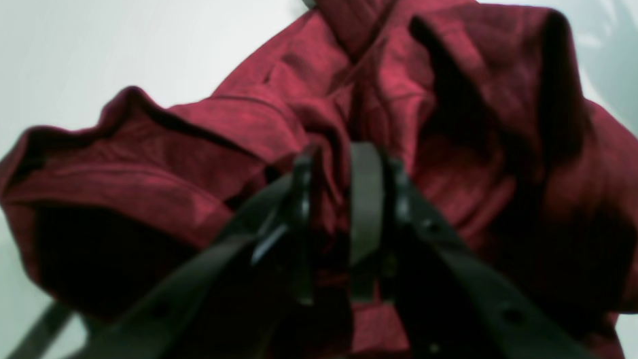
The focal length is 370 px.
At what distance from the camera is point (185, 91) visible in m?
0.167

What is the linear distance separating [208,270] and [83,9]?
0.508 feet

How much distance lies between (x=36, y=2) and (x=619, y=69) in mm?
323

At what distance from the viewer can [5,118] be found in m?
0.149

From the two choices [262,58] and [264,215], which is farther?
[262,58]

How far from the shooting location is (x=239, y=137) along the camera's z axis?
0.393 feet

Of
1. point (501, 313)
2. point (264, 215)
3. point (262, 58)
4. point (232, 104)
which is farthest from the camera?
point (262, 58)

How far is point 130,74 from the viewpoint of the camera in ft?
0.538

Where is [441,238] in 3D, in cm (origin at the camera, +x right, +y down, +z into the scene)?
(2.7, 1.3, 7.9)

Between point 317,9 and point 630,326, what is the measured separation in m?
0.227

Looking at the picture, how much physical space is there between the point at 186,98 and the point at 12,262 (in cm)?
8.7

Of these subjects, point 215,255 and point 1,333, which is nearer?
point 215,255

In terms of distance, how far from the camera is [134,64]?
16.6 centimetres

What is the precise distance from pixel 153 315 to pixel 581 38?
0.936 ft

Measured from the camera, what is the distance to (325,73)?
0.574 ft

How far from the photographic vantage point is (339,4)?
0.581 feet

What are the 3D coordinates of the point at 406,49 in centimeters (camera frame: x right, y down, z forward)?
(3.1, -4.6, 13.0)

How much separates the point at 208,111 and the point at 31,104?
0.082 m

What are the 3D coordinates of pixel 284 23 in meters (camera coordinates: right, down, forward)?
(-0.017, -0.077, 0.188)

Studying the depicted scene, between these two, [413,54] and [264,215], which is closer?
[264,215]

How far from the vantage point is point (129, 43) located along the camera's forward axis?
0.169 metres

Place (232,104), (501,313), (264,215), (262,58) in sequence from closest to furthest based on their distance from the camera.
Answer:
1. (501,313)
2. (264,215)
3. (232,104)
4. (262,58)

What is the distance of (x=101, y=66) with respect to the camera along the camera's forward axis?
6.40 inches
